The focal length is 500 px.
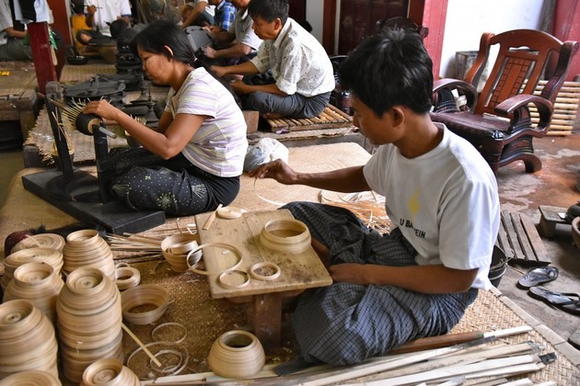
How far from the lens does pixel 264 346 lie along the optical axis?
2.02 metres

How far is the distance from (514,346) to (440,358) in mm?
352

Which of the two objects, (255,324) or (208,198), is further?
(208,198)

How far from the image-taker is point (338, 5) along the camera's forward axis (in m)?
8.26

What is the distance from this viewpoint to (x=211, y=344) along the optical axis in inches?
82.1

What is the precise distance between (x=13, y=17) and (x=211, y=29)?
2.46m

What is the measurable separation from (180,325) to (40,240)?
76 cm

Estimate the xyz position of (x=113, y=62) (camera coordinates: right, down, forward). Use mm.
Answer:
(-2513, -1857, 7141)

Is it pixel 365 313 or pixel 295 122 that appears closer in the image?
pixel 365 313

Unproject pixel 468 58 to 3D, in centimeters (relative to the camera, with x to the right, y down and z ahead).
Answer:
(220, -166, 618)

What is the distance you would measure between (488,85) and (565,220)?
6.18 feet

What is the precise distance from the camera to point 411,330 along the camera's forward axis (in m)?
1.91

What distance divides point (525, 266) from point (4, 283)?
318 centimetres

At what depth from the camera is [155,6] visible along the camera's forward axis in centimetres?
912

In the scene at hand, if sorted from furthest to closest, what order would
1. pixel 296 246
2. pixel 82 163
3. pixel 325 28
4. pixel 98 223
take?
1. pixel 325 28
2. pixel 82 163
3. pixel 98 223
4. pixel 296 246

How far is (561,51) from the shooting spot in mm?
4656

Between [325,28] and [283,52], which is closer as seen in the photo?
[283,52]

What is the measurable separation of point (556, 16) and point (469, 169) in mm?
6116

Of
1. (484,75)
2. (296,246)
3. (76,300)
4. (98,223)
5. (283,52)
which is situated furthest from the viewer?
(484,75)

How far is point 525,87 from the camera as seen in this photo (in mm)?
4902

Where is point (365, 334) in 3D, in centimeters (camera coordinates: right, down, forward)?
(28, 52, 182)

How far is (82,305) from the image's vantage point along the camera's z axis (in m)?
1.71

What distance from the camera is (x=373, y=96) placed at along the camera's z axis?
5.61 feet
